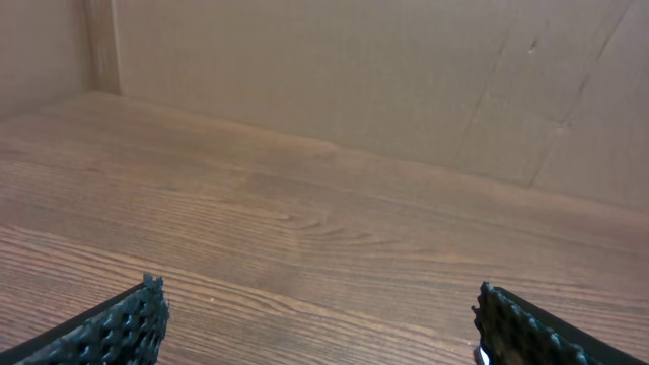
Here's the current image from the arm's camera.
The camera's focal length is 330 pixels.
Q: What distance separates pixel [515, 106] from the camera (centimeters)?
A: 55.0
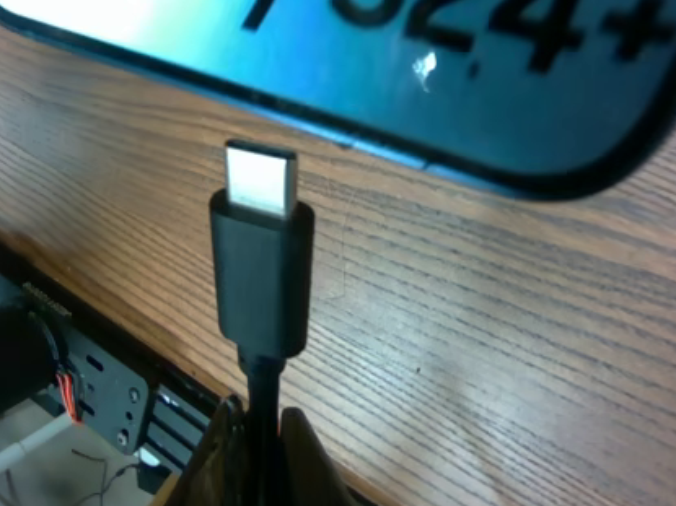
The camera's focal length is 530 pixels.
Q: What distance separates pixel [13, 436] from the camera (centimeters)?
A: 174.7
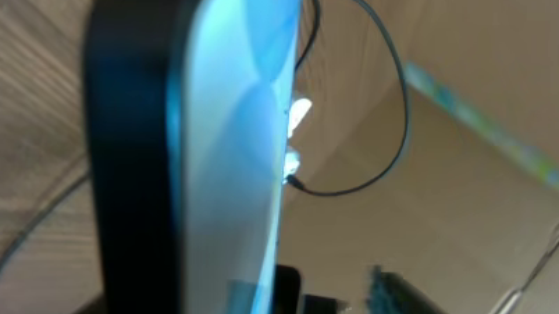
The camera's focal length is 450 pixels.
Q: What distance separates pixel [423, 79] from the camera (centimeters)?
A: 96.1
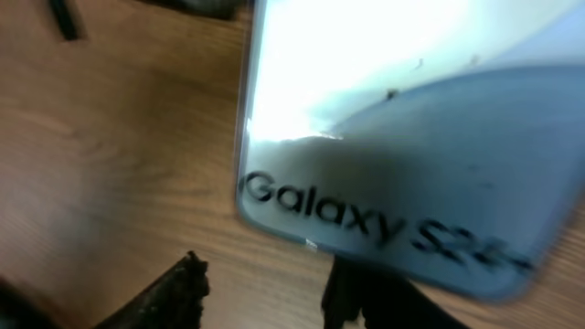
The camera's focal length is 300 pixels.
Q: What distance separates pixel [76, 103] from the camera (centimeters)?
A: 32.4
